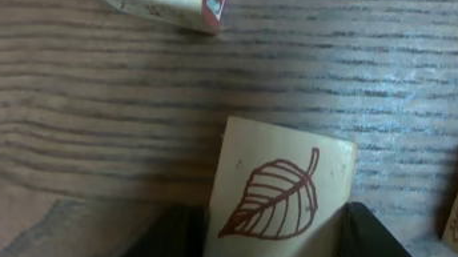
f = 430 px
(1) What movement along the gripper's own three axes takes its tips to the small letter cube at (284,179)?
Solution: right 1 centimetre; up 1 centimetre; forward 0 centimetres
